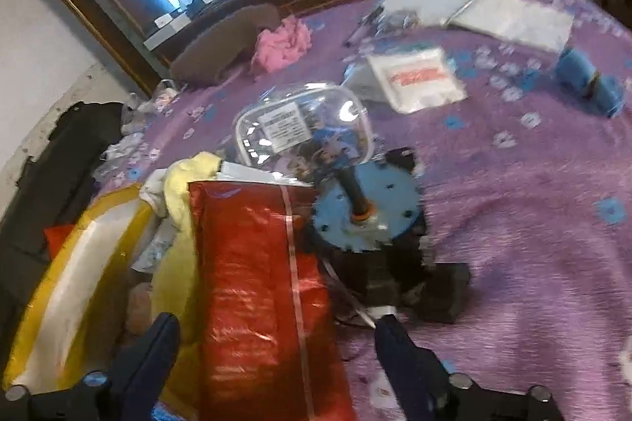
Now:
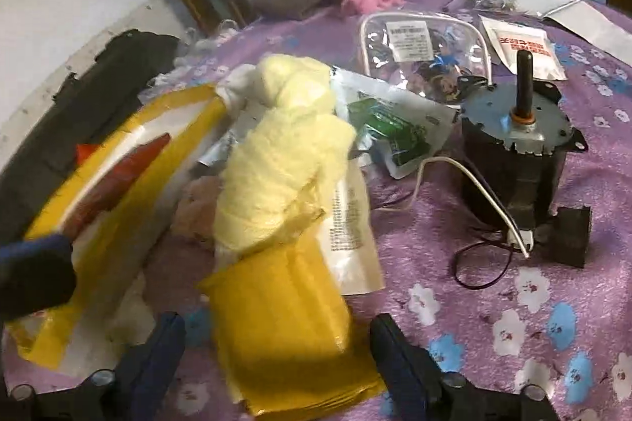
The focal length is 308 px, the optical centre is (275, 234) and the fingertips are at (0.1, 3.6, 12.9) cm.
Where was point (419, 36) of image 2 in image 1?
[292, 120]
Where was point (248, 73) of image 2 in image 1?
[162, 178]
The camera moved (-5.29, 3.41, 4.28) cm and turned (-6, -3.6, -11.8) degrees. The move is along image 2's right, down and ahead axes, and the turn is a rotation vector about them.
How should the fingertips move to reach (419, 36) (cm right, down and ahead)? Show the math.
Same point in image 1: (292, 120)
Lens distortion: too large to triangulate
Estimated depth ~ 16.3 cm
Right of the camera ~ 10.0 cm
Down from the camera ~ -13.8 cm
Offset = (right, down, depth) - fingertips = (10.0, -13.8, 16.3) - (0.1, 3.6, 12.9) = (9.9, -17.4, 3.4) cm
If I closed now, would that point be between the fingertips? no
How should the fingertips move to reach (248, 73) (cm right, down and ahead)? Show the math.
Same point in image 1: (162, 178)
Lens distortion: too large to triangulate
Estimated depth ~ 23.1 cm
Right of the camera ~ -2.3 cm
Down from the camera ~ -13.4 cm
Offset = (right, down, depth) - fingertips = (-2.3, -13.4, 23.1) - (0.1, 3.6, 12.9) = (-2.4, -17.0, 10.2) cm
If I closed now, would that point be between the fingertips? no
